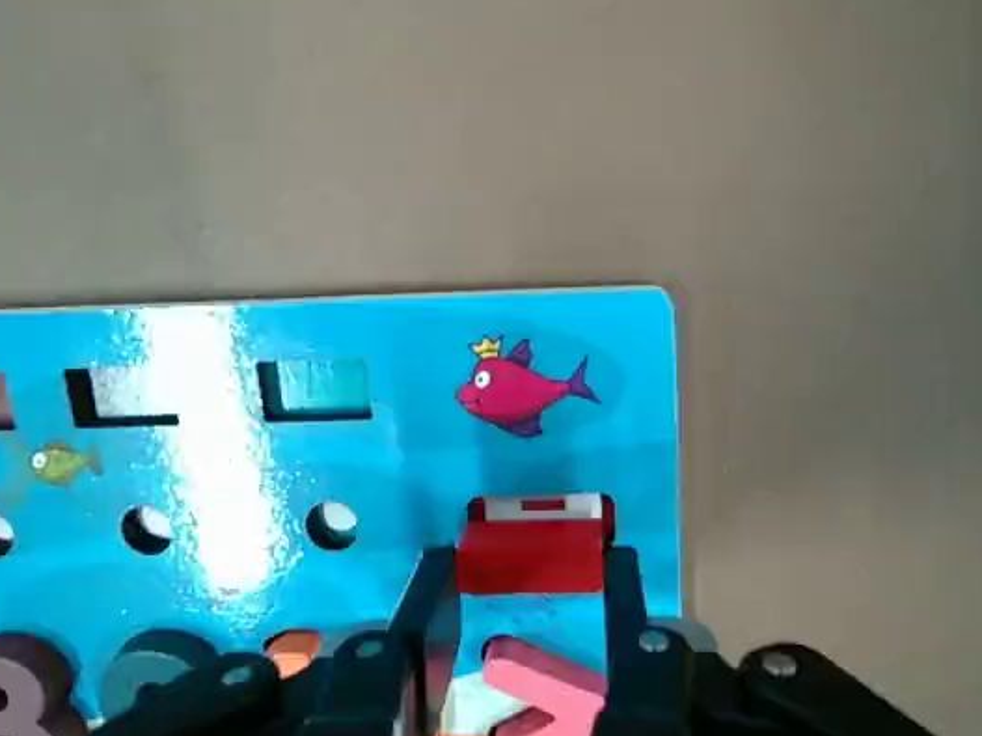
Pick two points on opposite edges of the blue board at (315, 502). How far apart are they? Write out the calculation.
True size ~ 16.4 cm
Edge pixels: (1, 515), (677, 489)
Size in pixels = sqrt((677 - 1)**2 + (515 - 489)**2) = 676 px
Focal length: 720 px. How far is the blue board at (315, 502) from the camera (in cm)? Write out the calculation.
Depth = focal length * true size / size in pixels = 720 * 16.4 / 676 = 17.5 cm
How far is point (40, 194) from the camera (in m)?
0.16
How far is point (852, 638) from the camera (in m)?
0.18
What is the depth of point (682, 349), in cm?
16.4
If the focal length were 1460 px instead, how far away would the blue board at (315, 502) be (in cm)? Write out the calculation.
Depth = focal length * true size / size in pixels = 1460 * 16.4 / 676 = 35.4 cm
